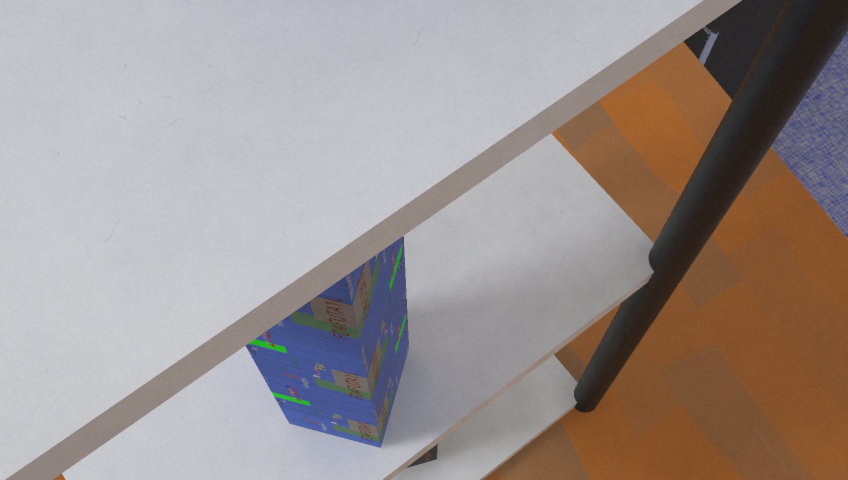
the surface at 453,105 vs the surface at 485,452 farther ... the surface at 485,452
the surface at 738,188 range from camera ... 351 mm
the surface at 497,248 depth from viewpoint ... 438 mm
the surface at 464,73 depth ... 195 mm
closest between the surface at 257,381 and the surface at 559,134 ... the surface at 257,381
